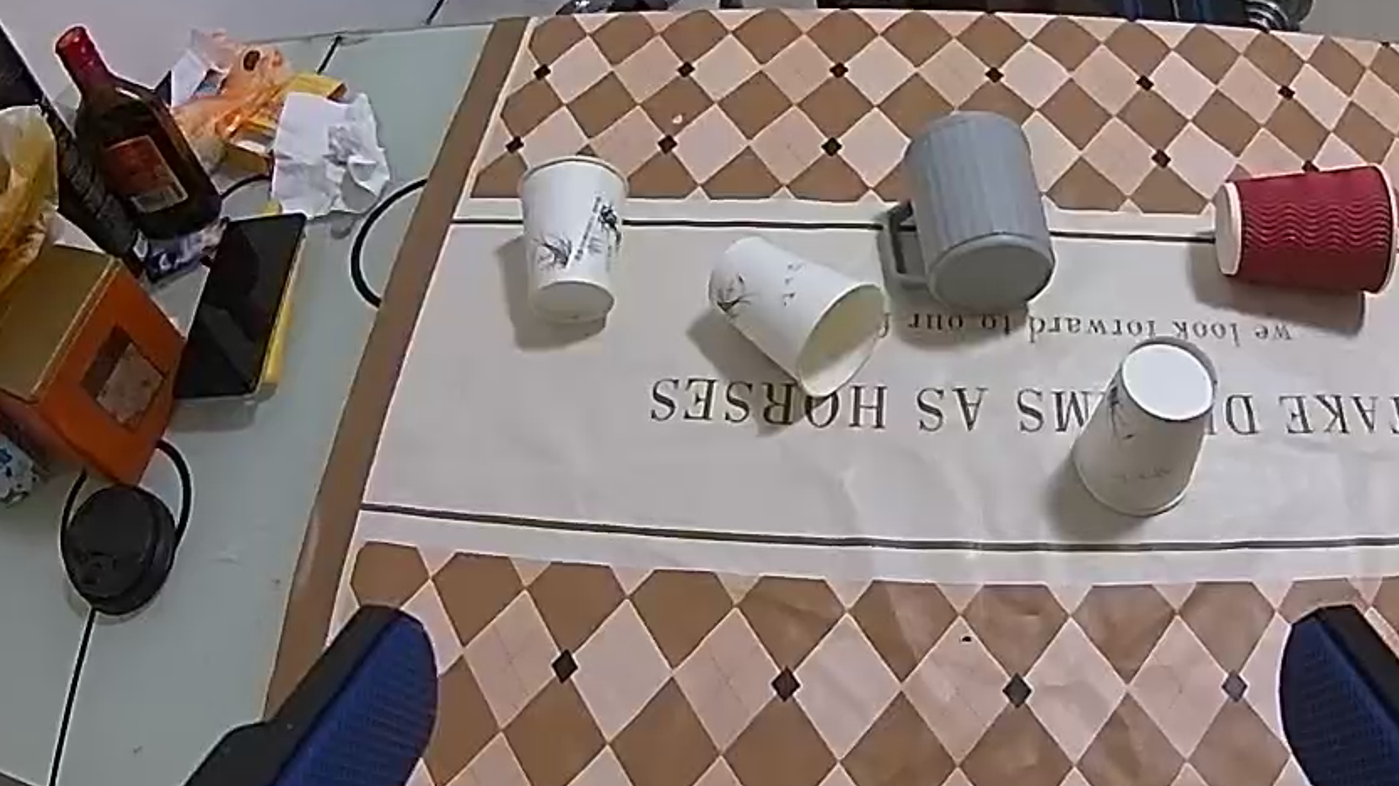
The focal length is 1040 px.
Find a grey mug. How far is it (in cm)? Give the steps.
Pixel: (979, 229)
Opposite edges: (943, 116), (980, 311)
Size in pixels = √((980 − 943)² + (311 − 116)²) = 198 px
Actual size ≈ 12.6 cm
Distance = focal length × actual size / size in pixels = 1040 × 12.6 / 198 = 66.2 cm
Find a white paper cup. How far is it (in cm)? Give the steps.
Pixel: (803, 313)
Opposite edges: (736, 242), (865, 358)
Size in pixels = √((865 − 736)² + (358 − 242)²) = 173 px
Actual size ≈ 10.7 cm
Distance = focal length × actual size / size in pixels = 1040 × 10.7 / 173 = 64.3 cm
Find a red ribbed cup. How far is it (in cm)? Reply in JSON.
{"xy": [1287, 229], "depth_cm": 62.9}
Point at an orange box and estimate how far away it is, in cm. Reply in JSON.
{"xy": [74, 365], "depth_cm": 52.7}
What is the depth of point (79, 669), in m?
0.519
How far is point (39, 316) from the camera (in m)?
0.528
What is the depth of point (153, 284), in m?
0.698
